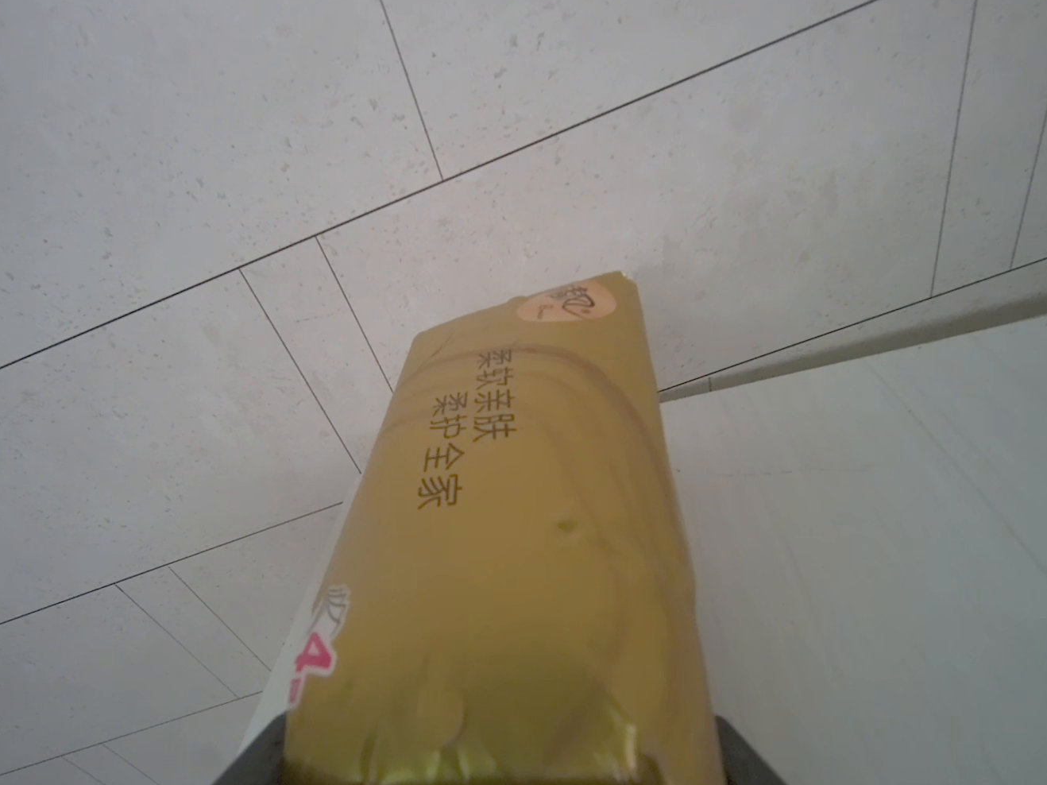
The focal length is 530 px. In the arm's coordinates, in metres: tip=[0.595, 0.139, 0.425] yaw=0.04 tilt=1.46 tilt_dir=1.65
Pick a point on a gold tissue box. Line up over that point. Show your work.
Gold tissue box: at (532, 557)
Spot straight below the gripper: (498, 737)
Gap right in the image: about 0.016 m
Gap up in the image: about 0.014 m
Image right, in the arm's axes = (cos(yaw), sin(yaw)) = (cos(0.04), sin(0.04)) = (0.999, 0.040)
Image up, in the arm's axes = (-sin(yaw), cos(yaw)) = (-0.040, 0.999)
Move = gap right * image right + gap up * image up = 0.016 * (0.999, 0.040) + 0.014 * (-0.040, 0.999) = (0.015, 0.015) m
Target = tip + move = (0.595, 0.139) + (0.015, 0.015) = (0.610, 0.154) m
Distance to move = sqrt(0.015^2 + 0.015^2) = 0.021 m
Lined up already (within 0.02 m)? 0.021 >= 0.02, so no
